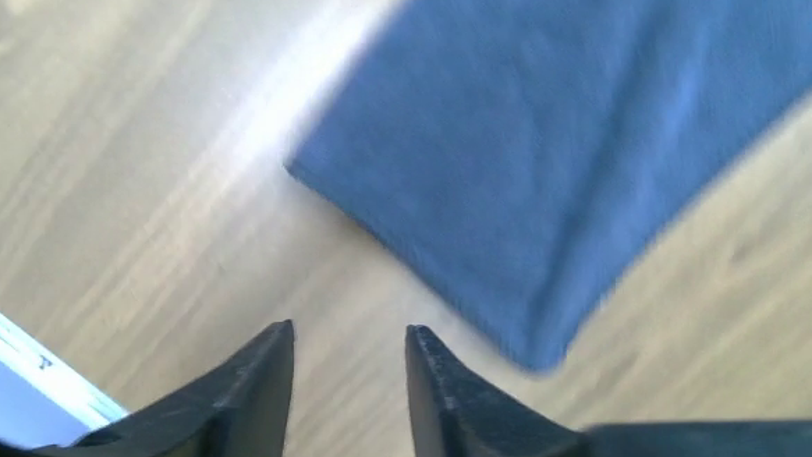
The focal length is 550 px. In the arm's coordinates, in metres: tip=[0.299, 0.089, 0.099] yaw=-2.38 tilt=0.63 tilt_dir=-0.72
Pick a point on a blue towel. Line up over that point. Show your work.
Blue towel: pixel (566, 81)
Where the gripper would land: (370, 259)
Gap right in the image ≈ 0.075 m
Gap up in the image ≈ 0.070 m
Image right, in the arm's axes = (cos(yaw), sin(yaw)) = (cos(-2.38), sin(-2.38)) = (-0.724, -0.690)
Image up, in the arm's axes = (-sin(yaw), cos(yaw)) = (0.690, -0.724)
Move = gap right × image right + gap up × image up = 0.075 × (-0.724, -0.690) + 0.070 × (0.690, -0.724) = (-0.006, -0.102) m
Goal = tip + move = (0.299, 0.089) + (-0.006, -0.102) = (0.293, -0.013) m
Length of the move = √((-0.006)² + (-0.102)²) = 0.102 m
Already lined up (within 0.02 m)? 0.102 ≥ 0.02, so no
